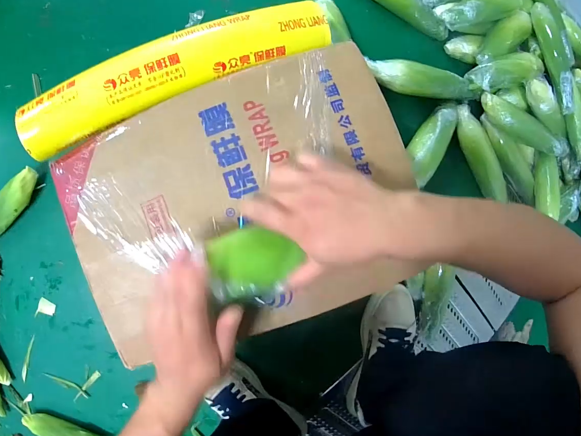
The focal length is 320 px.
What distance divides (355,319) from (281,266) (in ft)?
1.106

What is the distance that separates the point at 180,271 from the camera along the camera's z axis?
27.3cm

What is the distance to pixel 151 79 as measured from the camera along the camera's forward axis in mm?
313

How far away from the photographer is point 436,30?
52.4cm

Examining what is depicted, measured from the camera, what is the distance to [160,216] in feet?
1.117

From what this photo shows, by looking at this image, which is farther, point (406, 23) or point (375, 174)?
point (406, 23)

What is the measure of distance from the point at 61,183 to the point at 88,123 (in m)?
0.086

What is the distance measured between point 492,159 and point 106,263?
69.6 cm

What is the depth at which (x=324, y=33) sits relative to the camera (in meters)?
0.363

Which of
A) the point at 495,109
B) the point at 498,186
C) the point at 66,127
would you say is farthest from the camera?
the point at 498,186

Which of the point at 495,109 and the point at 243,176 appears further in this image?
the point at 495,109

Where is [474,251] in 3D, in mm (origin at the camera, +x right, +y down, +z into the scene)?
(178, 27, 264)

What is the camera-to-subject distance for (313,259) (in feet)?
0.954

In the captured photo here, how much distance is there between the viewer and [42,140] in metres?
0.291

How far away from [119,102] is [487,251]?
0.422 m

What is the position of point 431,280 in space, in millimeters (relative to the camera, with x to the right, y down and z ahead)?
(271, 109, 548)

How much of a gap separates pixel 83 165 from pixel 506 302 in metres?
0.863

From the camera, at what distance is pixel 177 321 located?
25.3 cm

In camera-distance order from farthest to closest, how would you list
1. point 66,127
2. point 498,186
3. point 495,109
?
point 498,186, point 495,109, point 66,127

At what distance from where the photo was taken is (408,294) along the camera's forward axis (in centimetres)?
55.0

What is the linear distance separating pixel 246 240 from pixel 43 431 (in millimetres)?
723

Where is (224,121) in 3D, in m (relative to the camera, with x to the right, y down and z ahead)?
(-0.072, -0.111, 0.343)
